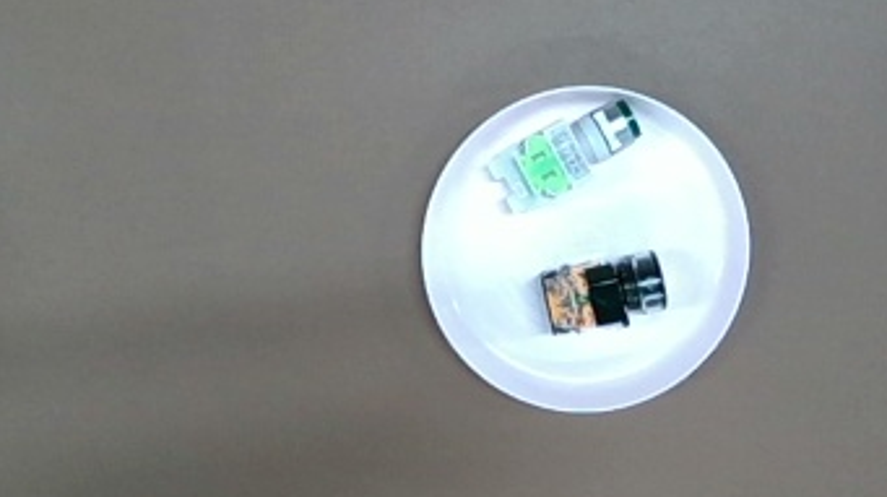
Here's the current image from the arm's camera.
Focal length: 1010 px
Q1. If you counted objects on each side of the photo's vertical midline, which side's count, right or left, would leave out the switch located at (596, 292)?
A) right
B) left
A1. B

Q2. Bucketing x into two bins where bin 0 is the left half, which does the switch located at (596, 292) fall in, column 0 or column 1?
A) column 1
B) column 0
A2. A

